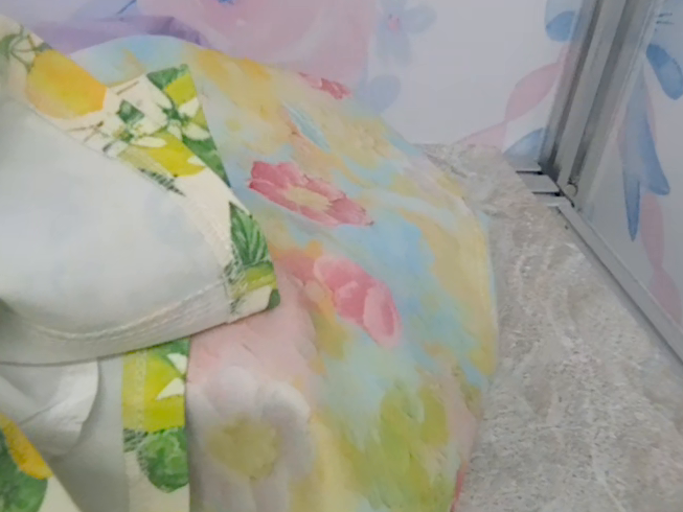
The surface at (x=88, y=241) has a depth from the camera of 0.179 m.
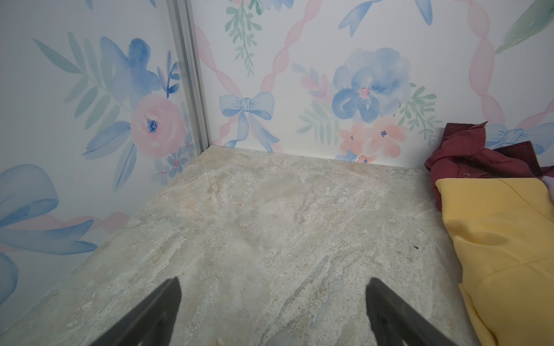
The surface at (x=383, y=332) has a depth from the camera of 0.081 m.
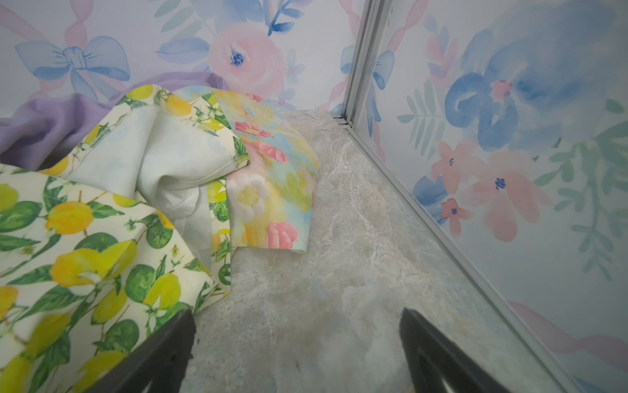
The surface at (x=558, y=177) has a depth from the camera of 0.213 m.
